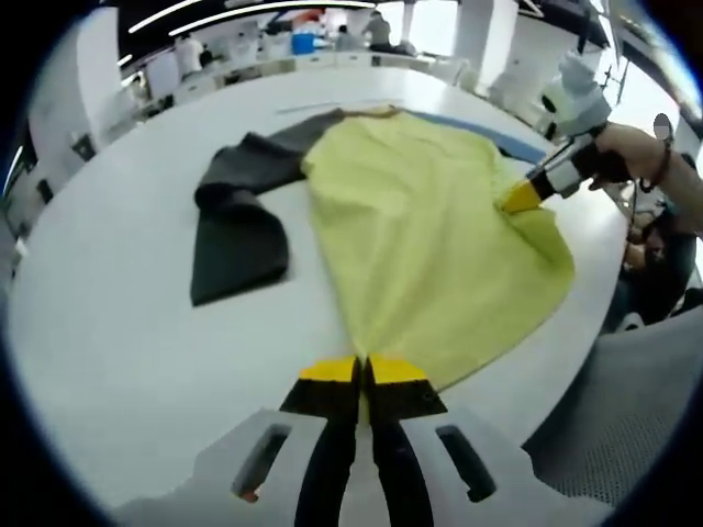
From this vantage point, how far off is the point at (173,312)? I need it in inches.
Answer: The depth is 5 in.
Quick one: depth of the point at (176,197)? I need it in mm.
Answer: 214 mm from the camera.
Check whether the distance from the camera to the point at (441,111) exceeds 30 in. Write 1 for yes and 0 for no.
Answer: 0
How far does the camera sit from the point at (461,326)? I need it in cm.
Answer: I'd say 14 cm.
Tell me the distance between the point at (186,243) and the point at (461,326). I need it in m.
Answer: Just about 0.24 m.
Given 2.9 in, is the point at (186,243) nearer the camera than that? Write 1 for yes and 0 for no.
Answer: 0
